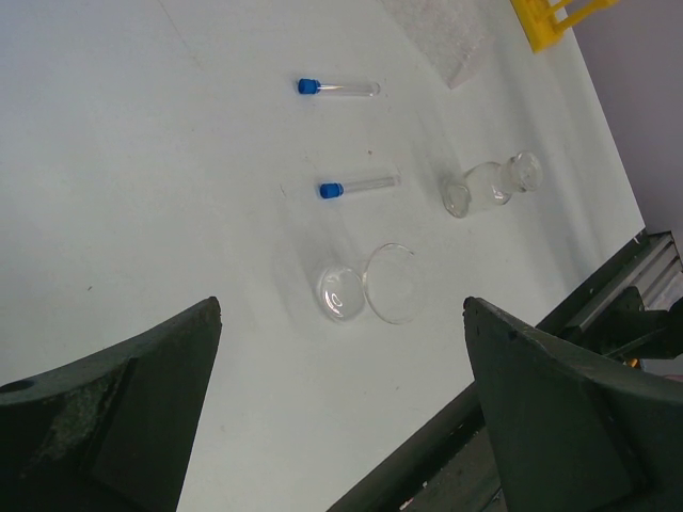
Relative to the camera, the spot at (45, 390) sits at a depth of 70 millimeters.
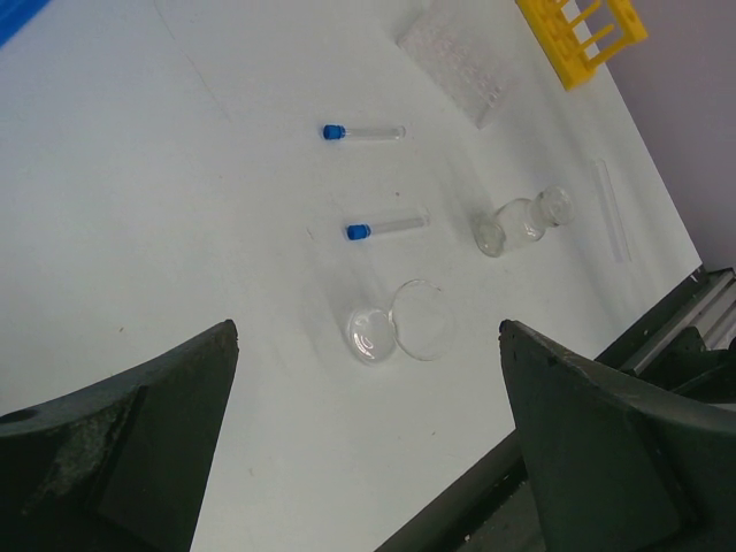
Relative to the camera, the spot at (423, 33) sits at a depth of 508 millimeters.
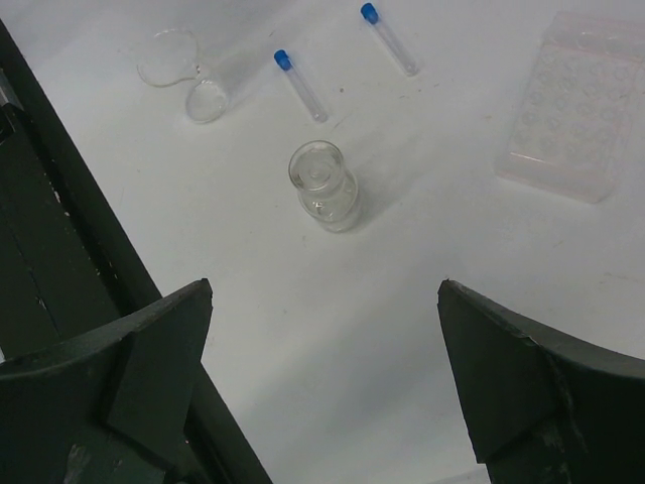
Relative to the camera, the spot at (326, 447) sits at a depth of 303 millimeters.
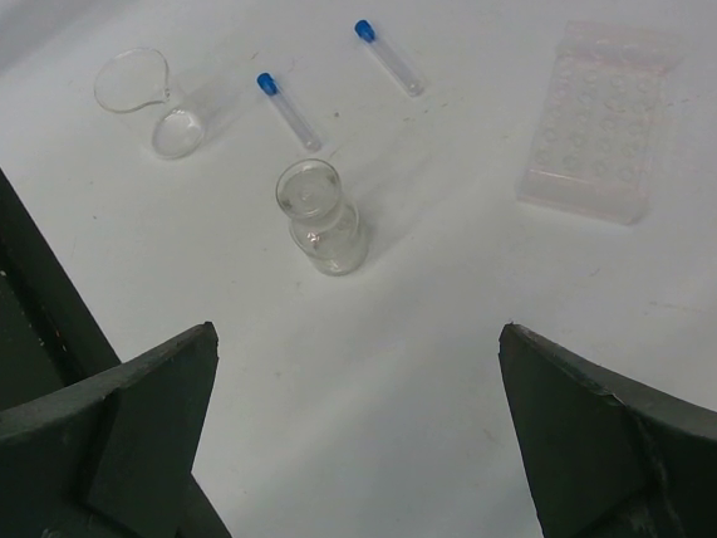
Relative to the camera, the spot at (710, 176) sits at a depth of 331 millimeters.
